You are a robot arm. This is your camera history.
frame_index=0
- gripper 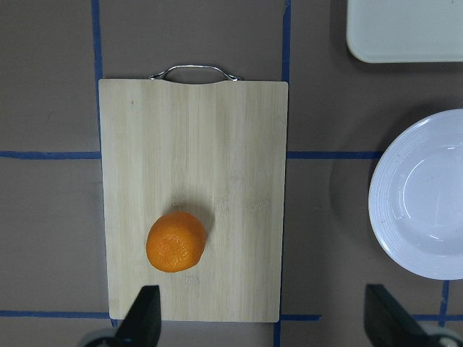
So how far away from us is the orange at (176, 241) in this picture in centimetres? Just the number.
39.1
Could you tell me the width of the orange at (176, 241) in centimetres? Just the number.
6.9
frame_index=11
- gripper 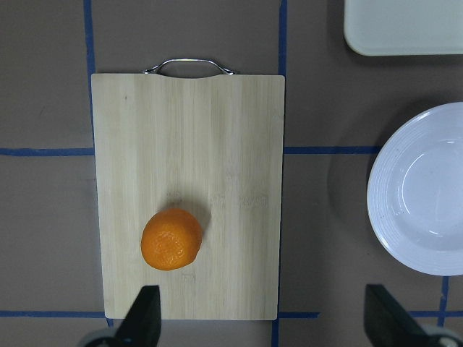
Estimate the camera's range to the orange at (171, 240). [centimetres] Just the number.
38.3
